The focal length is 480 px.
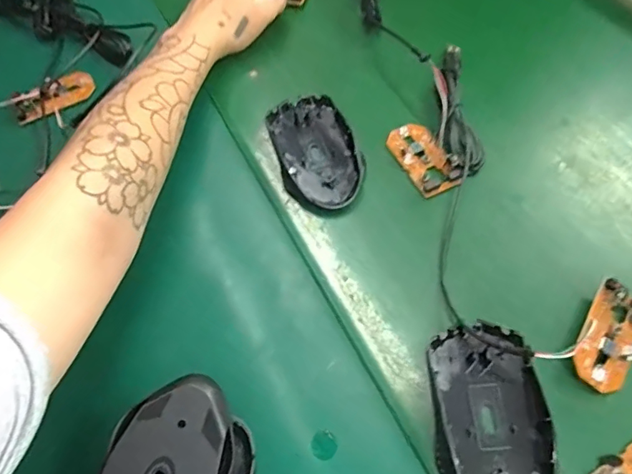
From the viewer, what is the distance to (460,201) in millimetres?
369

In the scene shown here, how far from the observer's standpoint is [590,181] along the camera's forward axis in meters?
0.371

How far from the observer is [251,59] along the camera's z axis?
0.451 m

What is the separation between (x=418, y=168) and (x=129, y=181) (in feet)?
0.698

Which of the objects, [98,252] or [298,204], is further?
[298,204]

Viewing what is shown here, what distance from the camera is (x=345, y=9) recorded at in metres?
0.487

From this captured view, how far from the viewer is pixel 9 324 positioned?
0.209 m

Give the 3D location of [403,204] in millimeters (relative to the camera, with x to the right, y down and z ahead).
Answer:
(68, -26, 372)

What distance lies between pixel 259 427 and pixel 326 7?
1.336 feet

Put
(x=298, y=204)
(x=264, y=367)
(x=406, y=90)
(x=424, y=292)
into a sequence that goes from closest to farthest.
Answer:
(x=264, y=367)
(x=424, y=292)
(x=298, y=204)
(x=406, y=90)

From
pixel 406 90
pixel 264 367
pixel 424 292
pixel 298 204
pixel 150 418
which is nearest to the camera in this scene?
pixel 150 418

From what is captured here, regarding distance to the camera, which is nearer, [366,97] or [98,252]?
[98,252]

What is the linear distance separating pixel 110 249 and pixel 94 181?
0.127 feet

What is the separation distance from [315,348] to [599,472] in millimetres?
176

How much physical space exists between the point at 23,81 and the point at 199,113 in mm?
210

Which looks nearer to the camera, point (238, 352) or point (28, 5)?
point (238, 352)

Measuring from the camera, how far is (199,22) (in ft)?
1.364

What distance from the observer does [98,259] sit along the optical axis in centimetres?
26.7

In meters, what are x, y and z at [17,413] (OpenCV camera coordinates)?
(-0.128, 0.076, 0.207)

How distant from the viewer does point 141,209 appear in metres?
0.304

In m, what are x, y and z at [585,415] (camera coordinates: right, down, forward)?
(0.162, 0.107, 0.285)

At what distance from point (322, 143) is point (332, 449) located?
0.234 meters

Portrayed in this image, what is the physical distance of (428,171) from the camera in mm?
374
